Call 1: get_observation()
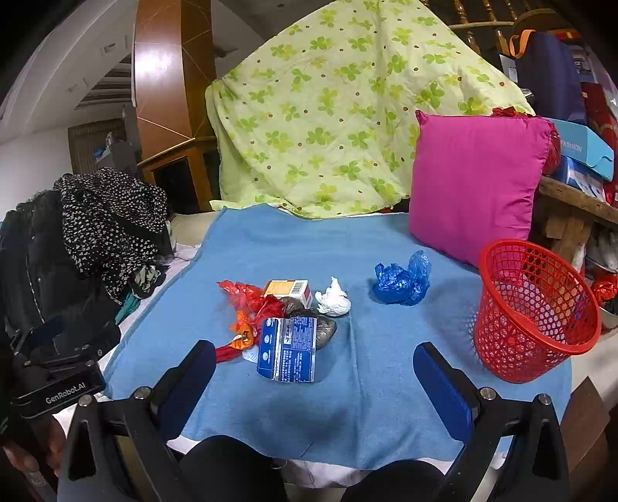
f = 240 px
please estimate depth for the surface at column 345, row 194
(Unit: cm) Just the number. 97.7
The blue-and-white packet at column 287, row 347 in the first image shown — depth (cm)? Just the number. 30.1
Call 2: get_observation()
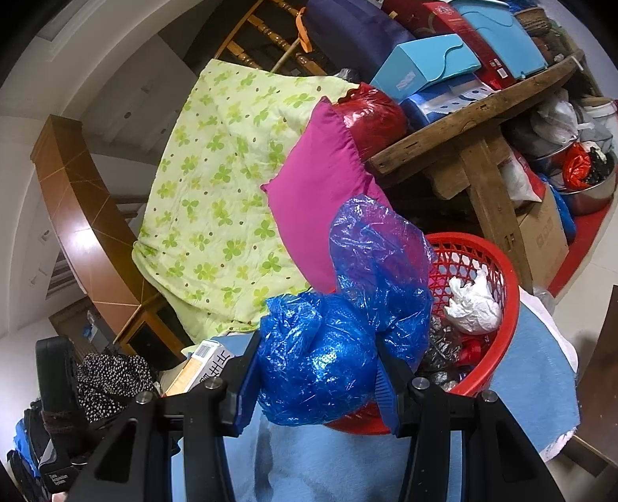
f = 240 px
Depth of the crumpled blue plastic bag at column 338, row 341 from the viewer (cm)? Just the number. 9.4
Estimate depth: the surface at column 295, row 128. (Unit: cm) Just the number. 68.4
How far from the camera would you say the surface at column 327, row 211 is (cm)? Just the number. 40.3
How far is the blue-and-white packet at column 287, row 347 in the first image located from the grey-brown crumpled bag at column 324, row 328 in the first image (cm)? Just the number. 7.2
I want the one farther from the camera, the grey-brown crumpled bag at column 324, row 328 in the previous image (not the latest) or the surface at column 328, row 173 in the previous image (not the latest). surface at column 328, row 173 in the previous image (not the latest)
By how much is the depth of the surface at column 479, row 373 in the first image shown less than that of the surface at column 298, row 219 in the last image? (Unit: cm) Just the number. 22.5
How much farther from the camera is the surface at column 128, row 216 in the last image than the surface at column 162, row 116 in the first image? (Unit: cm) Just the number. 259.1
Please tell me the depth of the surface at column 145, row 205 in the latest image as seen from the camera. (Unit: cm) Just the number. 362.9
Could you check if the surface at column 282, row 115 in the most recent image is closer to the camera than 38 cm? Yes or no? no
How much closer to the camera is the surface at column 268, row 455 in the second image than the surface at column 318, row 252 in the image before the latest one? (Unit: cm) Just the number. 37.1
